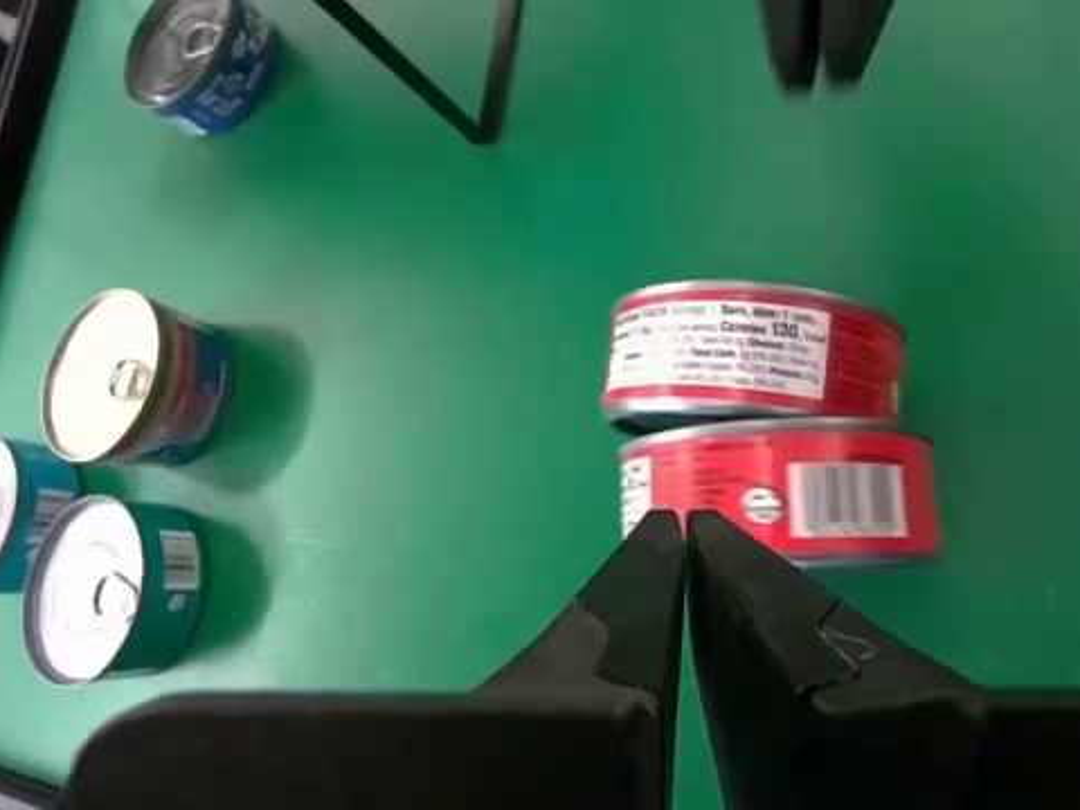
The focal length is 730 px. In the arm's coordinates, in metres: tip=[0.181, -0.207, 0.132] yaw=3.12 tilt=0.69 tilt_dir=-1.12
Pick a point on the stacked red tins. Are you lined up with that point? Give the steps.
Stacked red tins: at (775, 446)
Spot straight below the gripper: (801, 571)
Offset right in the image ≈ 0.006 m, ignoring height (the point only appears left of the landing spot because of the viewpoint)
Offset up in the image ≈ 0.025 m
Image right, in the arm's axes = (cos(yaw), sin(yaw)) = (cos(3.12), sin(3.12)) = (-1.000, 0.022)
Image up, in the arm's axes = (-sin(yaw), cos(yaw)) = (-0.022, -1.000)
Move = offset right × image right + offset up × image up = 0.006 × (-1.000, 0.022) + 0.025 × (-0.022, -1.000) = (-0.007, -0.025) m
Goal = tip + move = (0.181, -0.207) + (-0.007, -0.025) = (0.174, -0.232) m
Length of the move = √((-0.007)² + (-0.025)²) = 0.026 m
Lined up (within 0.02 m)? 0.026 ≥ 0.02, so no
